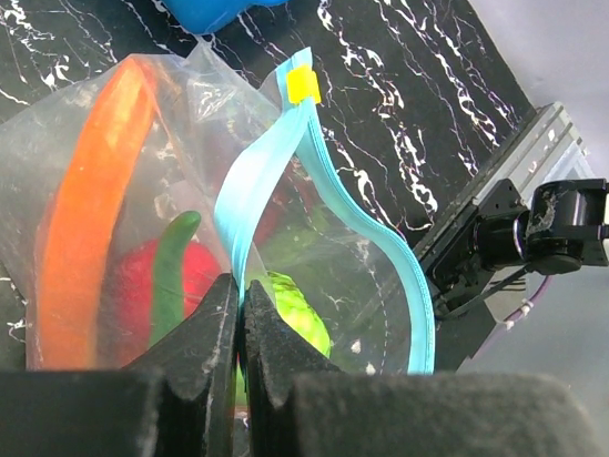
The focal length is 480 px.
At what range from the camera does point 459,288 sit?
0.565 meters

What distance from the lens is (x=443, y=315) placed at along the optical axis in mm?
548

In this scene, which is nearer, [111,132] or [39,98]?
[111,132]

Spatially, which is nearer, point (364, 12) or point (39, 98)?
point (39, 98)

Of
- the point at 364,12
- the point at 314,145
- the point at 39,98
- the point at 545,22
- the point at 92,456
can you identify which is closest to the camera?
the point at 92,456

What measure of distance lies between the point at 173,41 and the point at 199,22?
0.031 metres

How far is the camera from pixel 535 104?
741 millimetres

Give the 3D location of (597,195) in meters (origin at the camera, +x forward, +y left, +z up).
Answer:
(0.480, -0.271, 0.031)

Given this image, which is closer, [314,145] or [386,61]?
[314,145]

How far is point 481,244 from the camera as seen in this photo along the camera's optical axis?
1.892 feet

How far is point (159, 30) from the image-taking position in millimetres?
418

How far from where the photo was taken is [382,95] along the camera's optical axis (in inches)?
22.08

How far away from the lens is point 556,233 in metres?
0.483

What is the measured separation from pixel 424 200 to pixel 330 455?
0.559m

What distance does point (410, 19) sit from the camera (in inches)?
23.96

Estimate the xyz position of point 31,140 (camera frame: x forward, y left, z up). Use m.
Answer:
(0.342, 0.208, 0.067)

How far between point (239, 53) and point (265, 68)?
0.101 feet

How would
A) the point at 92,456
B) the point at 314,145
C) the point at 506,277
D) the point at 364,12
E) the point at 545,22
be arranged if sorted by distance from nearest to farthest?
the point at 92,456
the point at 314,145
the point at 364,12
the point at 506,277
the point at 545,22

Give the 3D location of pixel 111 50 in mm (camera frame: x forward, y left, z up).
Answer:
(390, 165, 152)

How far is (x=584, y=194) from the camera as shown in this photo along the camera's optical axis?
1.594 ft

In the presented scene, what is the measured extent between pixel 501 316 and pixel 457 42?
355 mm

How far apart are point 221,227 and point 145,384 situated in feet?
0.328

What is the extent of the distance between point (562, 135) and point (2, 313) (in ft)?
2.489
